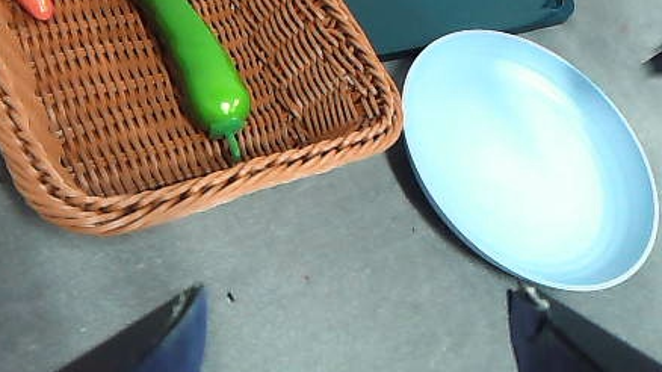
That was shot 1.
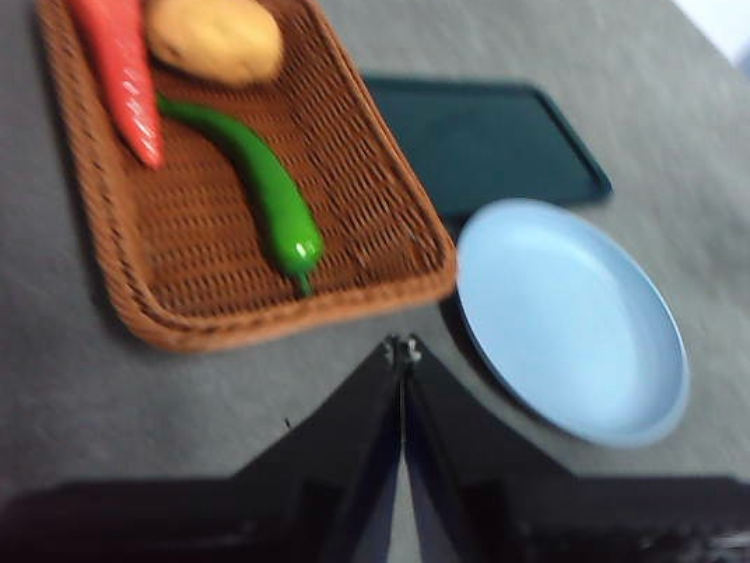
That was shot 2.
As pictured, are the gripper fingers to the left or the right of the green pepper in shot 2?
right
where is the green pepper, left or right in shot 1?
left
